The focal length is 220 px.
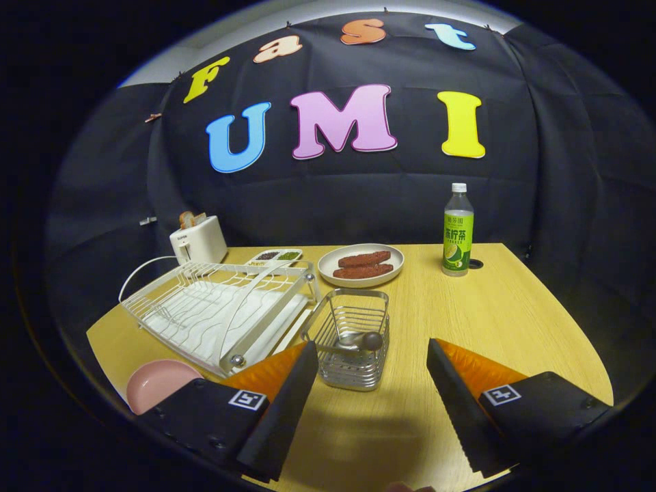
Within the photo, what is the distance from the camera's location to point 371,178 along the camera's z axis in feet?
2.233

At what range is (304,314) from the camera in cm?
35.7

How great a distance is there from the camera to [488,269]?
40.6 cm

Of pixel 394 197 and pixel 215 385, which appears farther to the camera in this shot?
pixel 394 197

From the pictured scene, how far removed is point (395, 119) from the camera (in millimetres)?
590

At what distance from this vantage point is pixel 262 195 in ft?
2.613

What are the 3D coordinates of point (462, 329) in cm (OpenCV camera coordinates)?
(19.2, 14.1, 26.2)

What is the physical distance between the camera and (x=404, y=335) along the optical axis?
28.5 centimetres

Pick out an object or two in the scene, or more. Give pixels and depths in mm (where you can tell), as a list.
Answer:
- small condiment tray (275, 257): 657 mm
- white toaster (198, 239): 593 mm
- green bottle (458, 232): 377 mm
- pink plate (159, 383)
- white dish rack (217, 314): 392 mm
- metal wire basket (350, 338)

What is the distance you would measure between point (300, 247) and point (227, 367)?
60.3cm

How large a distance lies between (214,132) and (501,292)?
3.747ft

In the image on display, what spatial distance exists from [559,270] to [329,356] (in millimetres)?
835

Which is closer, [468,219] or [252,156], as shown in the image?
[468,219]

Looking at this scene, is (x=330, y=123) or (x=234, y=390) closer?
(x=234, y=390)

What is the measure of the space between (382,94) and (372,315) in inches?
29.44

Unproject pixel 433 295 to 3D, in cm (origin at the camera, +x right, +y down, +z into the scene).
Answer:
(18.9, 10.4, 36.4)

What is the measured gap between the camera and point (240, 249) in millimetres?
853

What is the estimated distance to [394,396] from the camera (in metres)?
0.186
